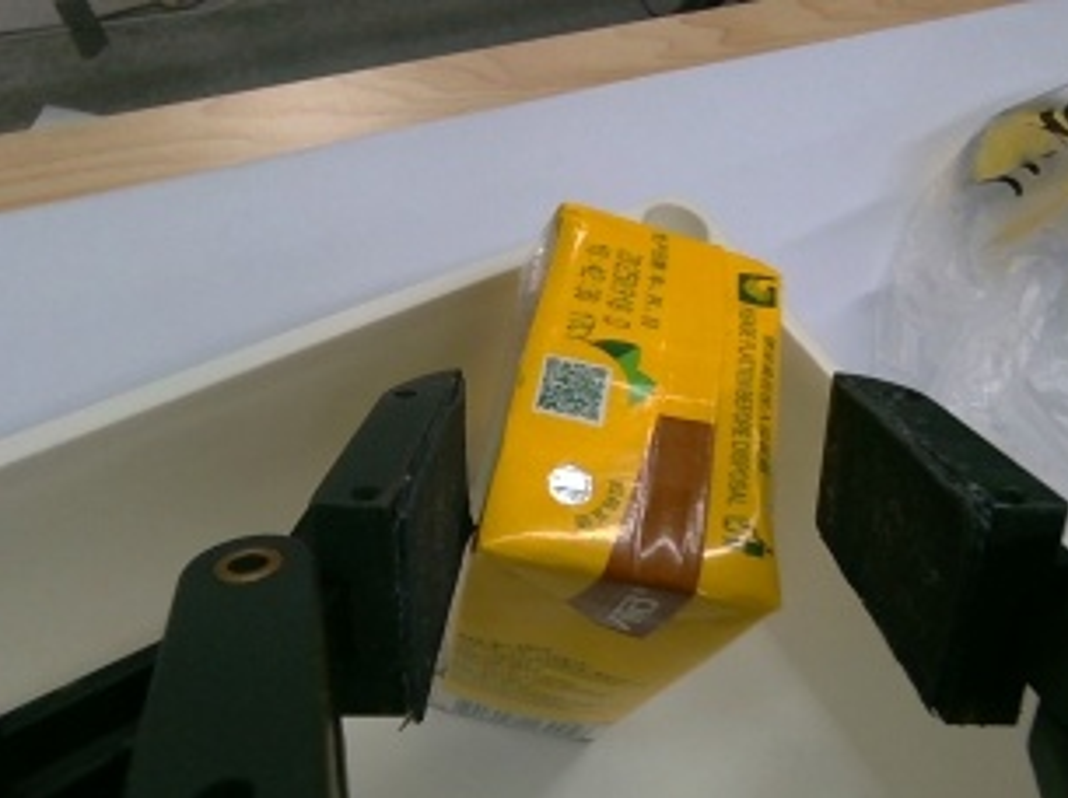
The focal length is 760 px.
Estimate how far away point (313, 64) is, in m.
1.276
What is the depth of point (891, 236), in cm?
30.5
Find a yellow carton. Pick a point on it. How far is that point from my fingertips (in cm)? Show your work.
Where the fingertips would meet: at (639, 463), depth ≈ 11.2 cm
Yellow carton: at (618, 582), depth ≈ 9.7 cm
Ahead = object depth − fingertip depth = 9.7 − 11.2 = -1.5 cm
Right of the fingertips ≈ -0.4 cm
Down from the fingertips ≈ 1.4 cm
Straight-line distance = √(ahead² + right² + down²) = √((-1.5)² + (-0.4)² + 1.4²) = 2.1 cm
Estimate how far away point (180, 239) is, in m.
0.240
